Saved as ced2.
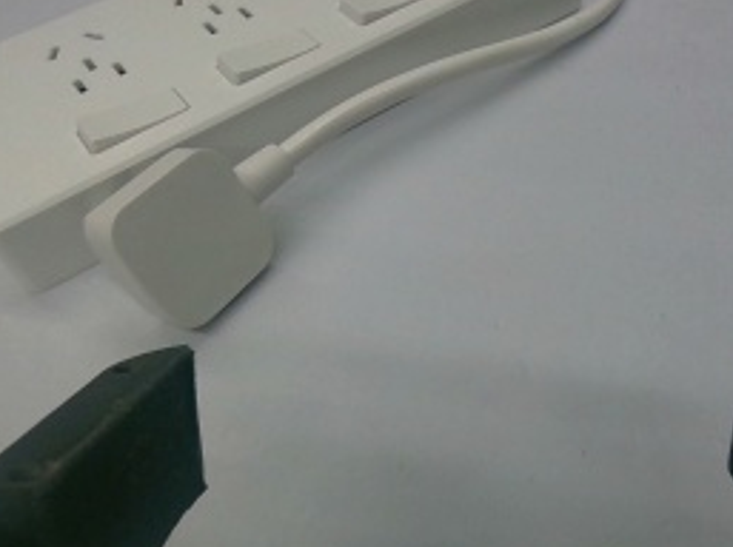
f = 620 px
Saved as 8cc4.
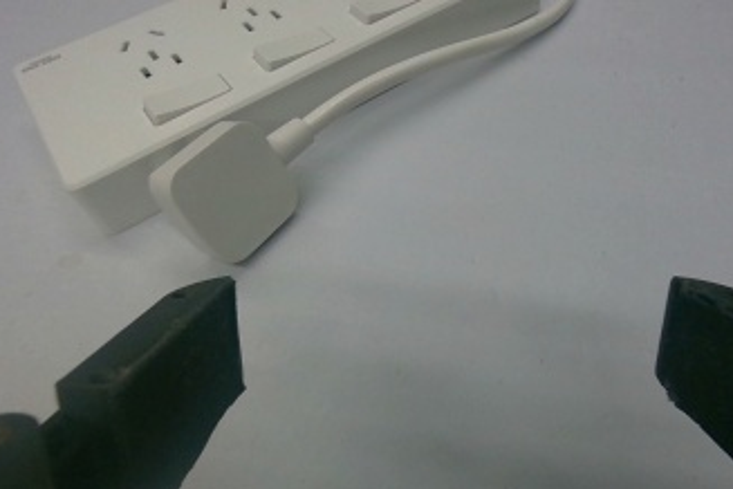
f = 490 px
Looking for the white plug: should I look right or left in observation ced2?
left
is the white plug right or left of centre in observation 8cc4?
left
